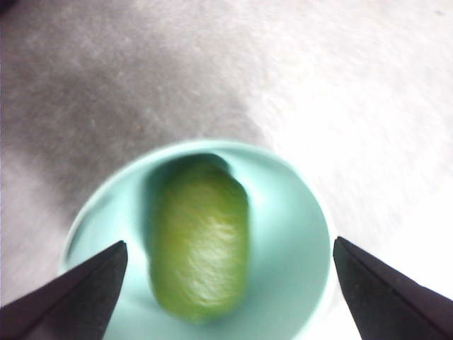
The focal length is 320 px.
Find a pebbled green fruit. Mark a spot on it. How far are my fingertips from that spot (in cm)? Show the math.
Where the fingertips would meet: at (234, 247), depth ≈ 12.3 cm
Pebbled green fruit: at (199, 244), depth ≈ 14.3 cm
Forward = object depth - fingertip depth = 14.3 - 12.3 = 2.0 cm
Right of the fingertips ≈ -1.6 cm
Down from the fingertips ≈ 0.4 cm
Total distance = sqrt(forward^2 + right^2 + down^2) = sqrt(2.0^2 + (-1.6)^2 + 0.4^2) = 2.6 cm
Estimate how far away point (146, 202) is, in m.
0.167
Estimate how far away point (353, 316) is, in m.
0.108
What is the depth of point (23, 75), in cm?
15.6
